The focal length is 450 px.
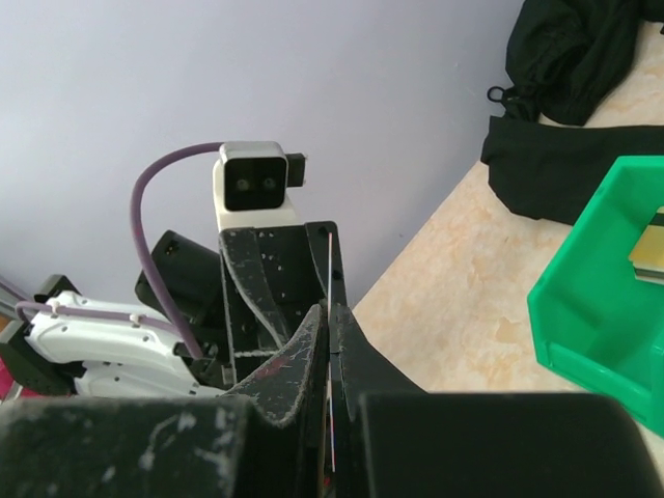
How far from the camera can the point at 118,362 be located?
0.458 meters

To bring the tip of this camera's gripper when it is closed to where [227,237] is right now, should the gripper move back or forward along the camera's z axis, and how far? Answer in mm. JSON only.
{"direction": "forward", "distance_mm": 130}

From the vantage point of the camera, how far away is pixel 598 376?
12.32 inches

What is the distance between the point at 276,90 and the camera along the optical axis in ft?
2.327

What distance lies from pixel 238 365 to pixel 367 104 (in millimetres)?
568

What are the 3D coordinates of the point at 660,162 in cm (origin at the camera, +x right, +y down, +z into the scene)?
(24.5, -6.5, 32.5)

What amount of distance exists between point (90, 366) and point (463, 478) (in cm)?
54.5

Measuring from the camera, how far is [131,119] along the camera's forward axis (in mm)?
701

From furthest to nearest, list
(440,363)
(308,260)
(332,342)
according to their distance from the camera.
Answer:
(440,363) → (308,260) → (332,342)

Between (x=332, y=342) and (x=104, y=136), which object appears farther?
(x=104, y=136)

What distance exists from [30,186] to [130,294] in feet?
0.766

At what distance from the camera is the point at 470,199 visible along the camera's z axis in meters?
0.683

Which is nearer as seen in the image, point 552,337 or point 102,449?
point 102,449

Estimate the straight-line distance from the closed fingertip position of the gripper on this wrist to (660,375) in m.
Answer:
0.227

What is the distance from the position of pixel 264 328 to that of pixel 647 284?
0.314 m

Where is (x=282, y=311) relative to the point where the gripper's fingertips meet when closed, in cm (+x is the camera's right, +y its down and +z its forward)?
(-2.8, 1.4, 10.4)

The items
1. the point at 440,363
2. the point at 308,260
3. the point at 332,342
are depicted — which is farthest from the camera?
the point at 440,363

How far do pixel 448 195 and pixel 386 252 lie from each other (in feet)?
0.502

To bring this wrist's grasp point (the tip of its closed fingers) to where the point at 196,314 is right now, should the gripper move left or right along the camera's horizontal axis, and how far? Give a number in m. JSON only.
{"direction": "left", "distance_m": 0.106}

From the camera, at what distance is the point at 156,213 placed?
76.4 centimetres

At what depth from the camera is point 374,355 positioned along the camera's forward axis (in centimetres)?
9.9

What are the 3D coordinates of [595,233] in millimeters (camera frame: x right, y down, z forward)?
(213, -12, 354)

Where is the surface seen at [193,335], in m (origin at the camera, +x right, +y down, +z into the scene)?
(-0.112, 0.070, 0.365)

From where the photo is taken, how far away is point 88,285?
0.796 meters

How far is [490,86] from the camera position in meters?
0.740

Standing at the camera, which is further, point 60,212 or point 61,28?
point 60,212

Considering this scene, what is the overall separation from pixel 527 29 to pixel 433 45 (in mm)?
143
